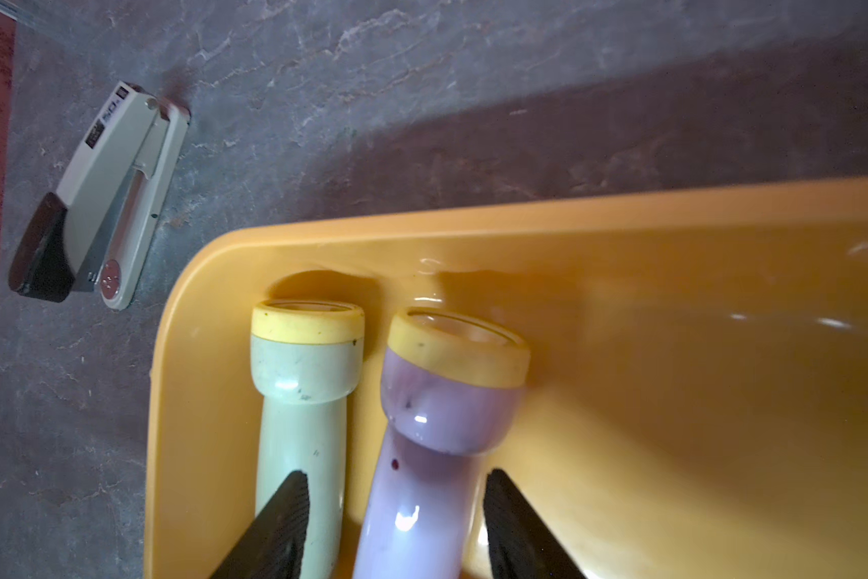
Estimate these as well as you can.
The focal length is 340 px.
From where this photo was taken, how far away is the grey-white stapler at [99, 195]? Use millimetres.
221 millimetres
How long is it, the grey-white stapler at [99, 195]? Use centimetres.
14.2 centimetres
